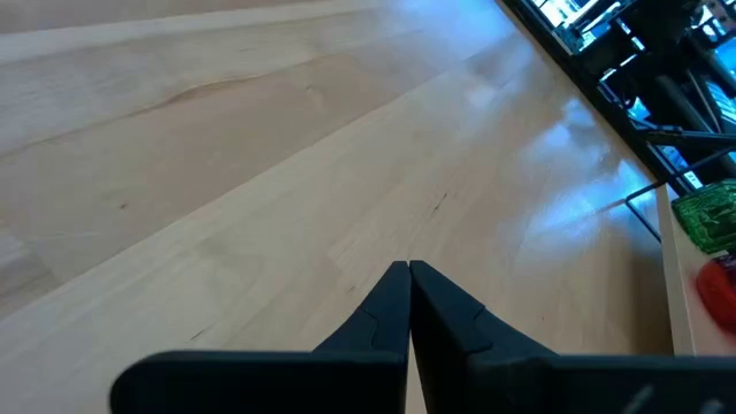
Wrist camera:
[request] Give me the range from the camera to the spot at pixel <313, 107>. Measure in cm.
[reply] About 22 centimetres.
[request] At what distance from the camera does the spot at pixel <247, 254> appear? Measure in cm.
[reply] That's 15 centimetres.
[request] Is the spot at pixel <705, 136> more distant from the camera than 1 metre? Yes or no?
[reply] no
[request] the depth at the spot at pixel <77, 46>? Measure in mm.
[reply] Maybe 155 millimetres.
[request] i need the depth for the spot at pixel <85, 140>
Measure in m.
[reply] About 0.14 metres.
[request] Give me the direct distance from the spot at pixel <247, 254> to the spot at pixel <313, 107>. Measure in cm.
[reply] I'd say 10 centimetres.
